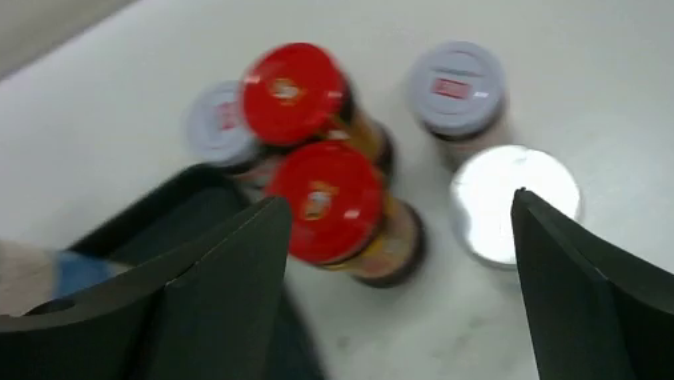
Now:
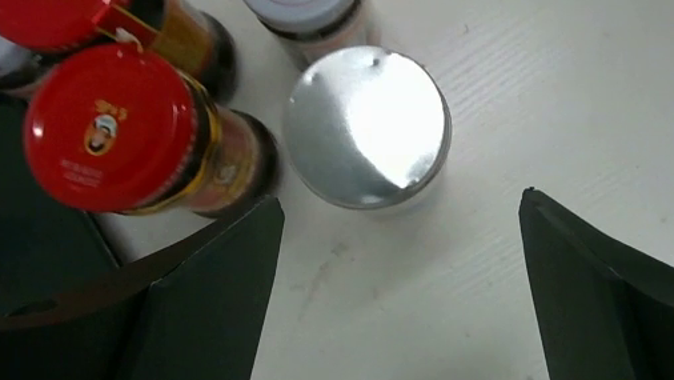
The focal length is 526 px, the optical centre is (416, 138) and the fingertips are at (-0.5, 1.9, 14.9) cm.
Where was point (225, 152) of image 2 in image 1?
[395, 227]
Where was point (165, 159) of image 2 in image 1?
[358, 226]
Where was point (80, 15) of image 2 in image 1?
[306, 121]
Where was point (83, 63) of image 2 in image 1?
[305, 154]
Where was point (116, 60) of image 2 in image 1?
[327, 153]
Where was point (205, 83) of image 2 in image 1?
[384, 172]
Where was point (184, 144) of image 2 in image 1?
[372, 216]
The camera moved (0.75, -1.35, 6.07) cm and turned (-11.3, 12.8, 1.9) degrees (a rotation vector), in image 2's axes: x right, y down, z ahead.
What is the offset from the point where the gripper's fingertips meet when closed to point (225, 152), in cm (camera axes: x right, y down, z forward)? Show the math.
Same point in image 1: (395, 227)
Lens distortion: small
With the camera's turn undone = (395, 227) rotated by (11.3, -12.8, -1.9) degrees = (276, 126)
Parallax in x = 276 - 225 = 51 px
Pixels from centre = 276 - 416 = -140 px
Depth = (focal length × move right - pixels from centre × move ahead) / parallax = (526 × 0.75 - (-140) × 6.07) / 51 = (394.5 - (-849.8)) / 51 = 1244.3 / 51 = 24.4 cm
Right of the camera = (x - centre x) × depth / focal length = (225 - 416) × 24.4 / 526 = -8.9 cm
Down from the camera = (y - centre y) × depth / focal length = (152 - 138) × 24.4 / 526 = 0.6 cm
From the fingertips = (right, down, depth) - fingertips = (-8.9, 0.6, 24.4) - (-0.5, 1.9, 14.9) = (-8.4, -1.3, 9.5) cm
Between the fingers? no
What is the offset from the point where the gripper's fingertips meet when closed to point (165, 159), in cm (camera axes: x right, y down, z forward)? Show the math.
Same point in image 1: (358, 226)
Lens distortion: small
With the camera's turn undone = (358, 226) rotated by (11.3, -12.8, -1.9) degrees = (237, 127)
Parallax in x = 237 - 165 = 72 px
Pixels from centre = 237 - 416 = -179 px
Depth = (focal length × move right - pixels from centre × move ahead) / parallax = (526 × 0.75 - (-179) × 6.07) / 72 = (394.5 - (-1086.53)) / 72 = 1481.03 / 72 = 20.6 cm
Right of the camera = (x - centre x) × depth / focal length = (165 - 416) × 20.6 / 526 = -9.8 cm
Down from the camera = (y - centre y) × depth / focal length = (159 - 138) × 20.6 / 526 = 0.8 cm
From the fingertips = (right, down, depth) - fingertips = (-9.8, 0.8, 20.6) - (-0.5, 1.9, 14.9) = (-9.3, -1.1, 5.7) cm
Between the fingers? no
